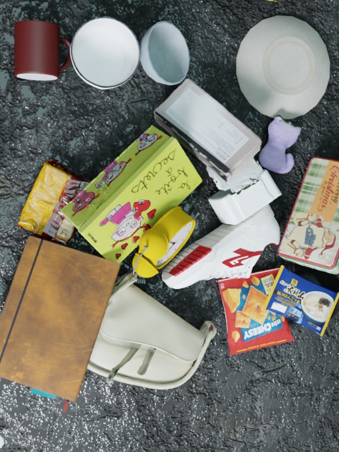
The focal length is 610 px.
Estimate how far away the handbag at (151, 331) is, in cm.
105.9
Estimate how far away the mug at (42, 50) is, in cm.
101.3
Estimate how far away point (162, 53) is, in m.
1.034
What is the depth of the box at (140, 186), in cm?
103.6
